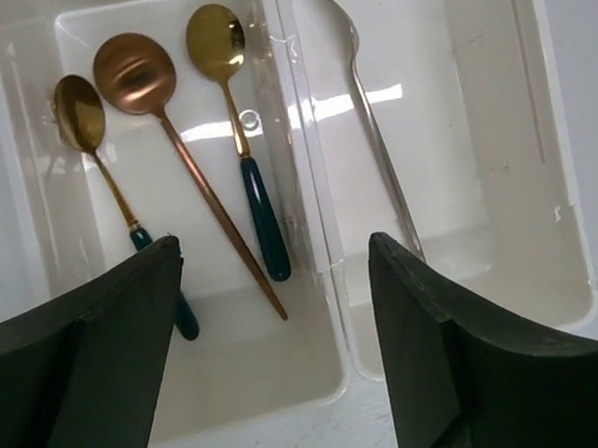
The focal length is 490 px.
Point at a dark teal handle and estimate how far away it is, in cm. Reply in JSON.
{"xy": [270, 240], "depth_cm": 32.2}
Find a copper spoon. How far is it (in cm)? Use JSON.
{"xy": [132, 66], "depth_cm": 30.2}
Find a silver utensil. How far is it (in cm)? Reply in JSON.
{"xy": [376, 140], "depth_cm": 34.2}
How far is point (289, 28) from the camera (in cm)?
24.8
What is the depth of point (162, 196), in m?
0.327
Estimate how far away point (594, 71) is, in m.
0.369
